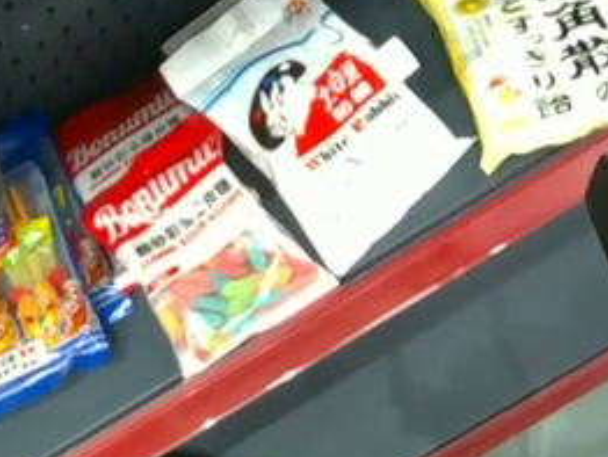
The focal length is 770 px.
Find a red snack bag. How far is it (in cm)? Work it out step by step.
Pixel: (179, 221)
Edges: (137, 156), (261, 330)
Size in pixels = sqrt((261 - 137)**2 + (330 - 156)**2) = 214 px
True size ~ 16.4 cm
Depth = focal length * true size / size in pixels = 770 * 16.4 / 214 = 59.0 cm
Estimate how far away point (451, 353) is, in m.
0.890
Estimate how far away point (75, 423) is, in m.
0.555
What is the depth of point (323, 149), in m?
0.557
